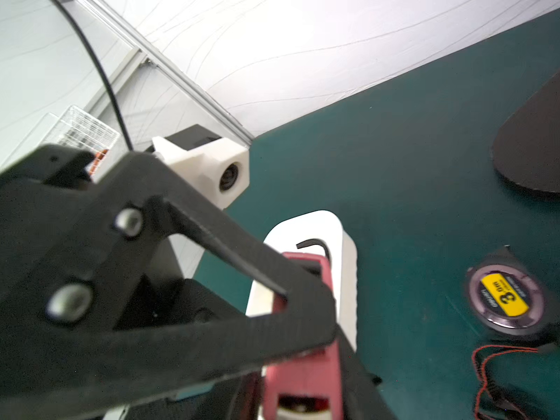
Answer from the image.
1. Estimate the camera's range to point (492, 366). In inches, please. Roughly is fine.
8in
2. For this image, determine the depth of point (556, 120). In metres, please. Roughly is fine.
0.25m
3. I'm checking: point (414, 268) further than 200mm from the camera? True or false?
true
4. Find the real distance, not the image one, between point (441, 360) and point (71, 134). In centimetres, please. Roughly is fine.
75cm
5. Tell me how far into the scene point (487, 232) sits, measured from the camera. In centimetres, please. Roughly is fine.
26cm
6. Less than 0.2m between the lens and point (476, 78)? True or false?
false
